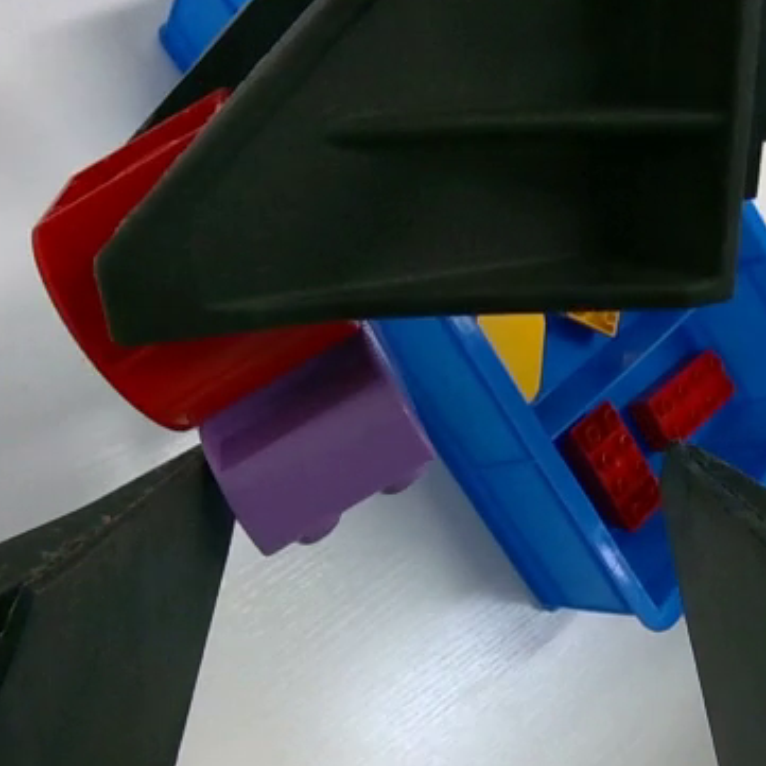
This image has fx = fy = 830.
Q1. If the image were mirrored left-to-right, which side would the red half-round lego at pixel (181, 380) be on relative to the purple lego at pixel (327, 438), right or left?
A1. Right.

Q2. Suppose the red half-round lego at pixel (181, 380) gets nudged to the right in the picture; would it end up more centred?
A2. Yes.

